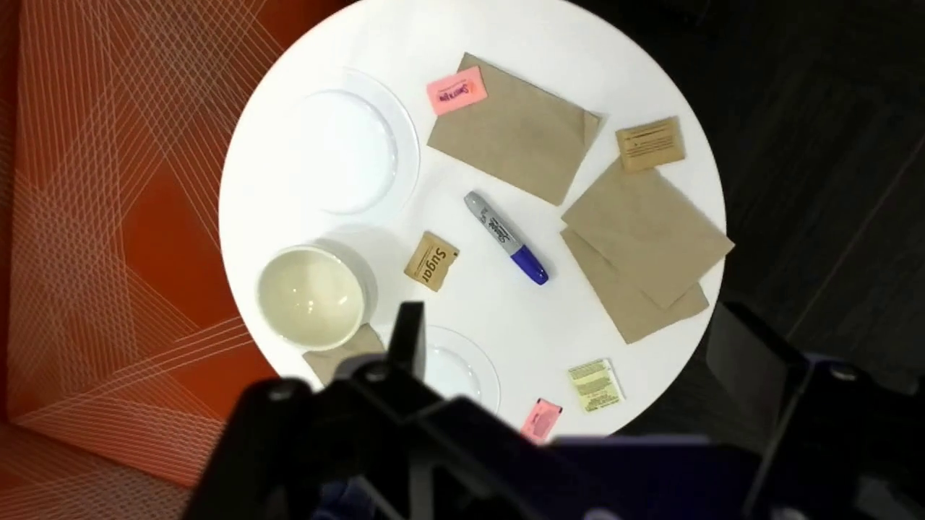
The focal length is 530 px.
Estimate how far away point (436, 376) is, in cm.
69.0
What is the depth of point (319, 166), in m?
0.62
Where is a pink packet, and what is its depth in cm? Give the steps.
Pixel: (457, 89)
Endpoints: (430, 101), (482, 81)
Apparent size = sqrt((482 - 430)^2 + (101 - 81)^2) = 56 px
Physical size ≈ 6.1 cm
Distance from the camera = focal length * physical size / apparent size = 530 * 6.1 / 56 = 57.7 cm
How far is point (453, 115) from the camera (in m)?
0.58
